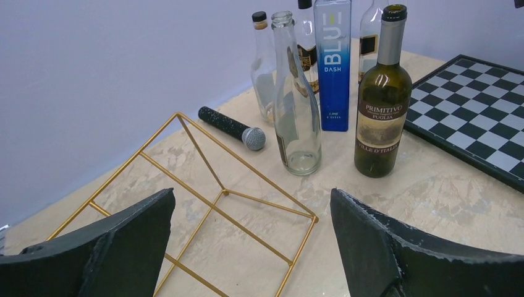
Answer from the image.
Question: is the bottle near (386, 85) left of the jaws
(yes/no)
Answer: no

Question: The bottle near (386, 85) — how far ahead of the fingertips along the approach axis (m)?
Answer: In the gripper's forward direction, the gap from the tips to the bottle near (386, 85) measures 0.231 metres.

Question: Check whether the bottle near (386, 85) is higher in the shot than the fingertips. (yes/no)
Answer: Yes.

